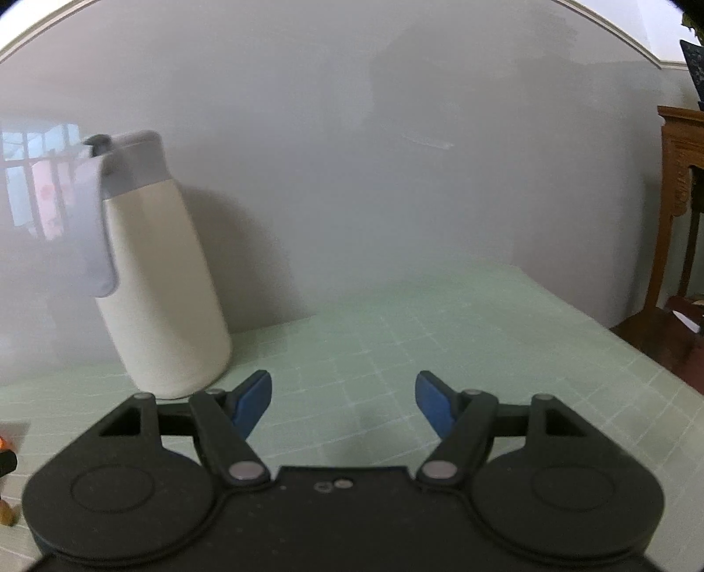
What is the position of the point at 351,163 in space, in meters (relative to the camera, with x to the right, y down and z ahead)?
(0.009, -0.167, 0.379)

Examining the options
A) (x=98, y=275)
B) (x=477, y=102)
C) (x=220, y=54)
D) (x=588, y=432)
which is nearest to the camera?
(x=588, y=432)

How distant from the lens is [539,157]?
1.423 ft

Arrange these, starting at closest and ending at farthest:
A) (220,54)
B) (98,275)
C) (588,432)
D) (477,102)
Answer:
(588,432)
(98,275)
(220,54)
(477,102)

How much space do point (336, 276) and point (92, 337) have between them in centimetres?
36.9

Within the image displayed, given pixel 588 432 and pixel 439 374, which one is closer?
pixel 588 432

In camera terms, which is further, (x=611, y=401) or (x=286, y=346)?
(x=286, y=346)

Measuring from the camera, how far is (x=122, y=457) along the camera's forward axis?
5.2 centimetres

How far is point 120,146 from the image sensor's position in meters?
0.207

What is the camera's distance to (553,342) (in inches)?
11.77

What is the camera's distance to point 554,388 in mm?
242

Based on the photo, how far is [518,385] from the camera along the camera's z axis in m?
0.257

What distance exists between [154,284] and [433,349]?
27.5 cm

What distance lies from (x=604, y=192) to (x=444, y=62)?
44.4 cm

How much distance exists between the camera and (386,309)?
1.370ft

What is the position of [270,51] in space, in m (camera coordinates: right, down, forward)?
(-0.087, -0.295, 0.301)

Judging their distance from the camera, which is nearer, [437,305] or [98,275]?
[98,275]

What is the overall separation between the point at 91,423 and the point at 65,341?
190mm

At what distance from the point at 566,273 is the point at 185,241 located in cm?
63.9

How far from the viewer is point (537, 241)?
490 mm

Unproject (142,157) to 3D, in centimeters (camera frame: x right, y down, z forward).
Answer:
(-17.6, -12.4, 22.7)

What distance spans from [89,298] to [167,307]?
21.1 centimetres

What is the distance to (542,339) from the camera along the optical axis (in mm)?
309
